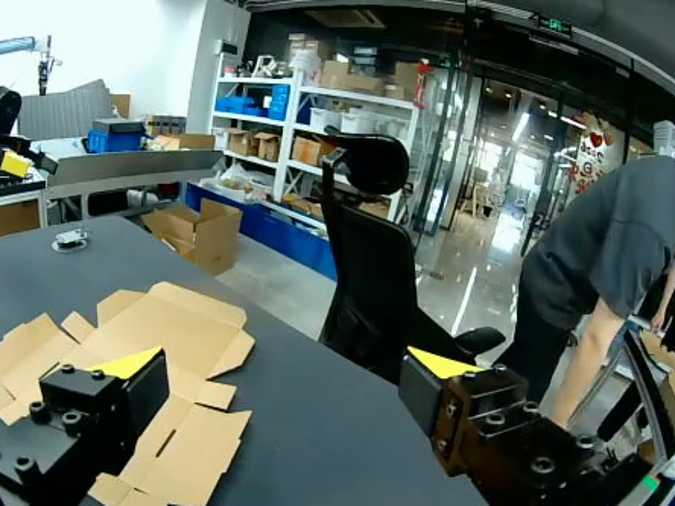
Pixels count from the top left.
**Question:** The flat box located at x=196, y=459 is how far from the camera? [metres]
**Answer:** 0.262 metres from the camera.

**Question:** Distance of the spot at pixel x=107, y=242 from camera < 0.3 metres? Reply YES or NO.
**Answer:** NO

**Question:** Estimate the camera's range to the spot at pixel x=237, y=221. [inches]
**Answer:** I'd estimate 83.2 inches.

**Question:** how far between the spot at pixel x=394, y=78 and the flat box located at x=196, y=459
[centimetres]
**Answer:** About 256.0 centimetres.

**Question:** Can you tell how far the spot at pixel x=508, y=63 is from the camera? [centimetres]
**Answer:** Roughly 298.1 centimetres.

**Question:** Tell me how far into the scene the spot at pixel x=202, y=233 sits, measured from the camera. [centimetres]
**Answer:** Somewhere near 178.5 centimetres.

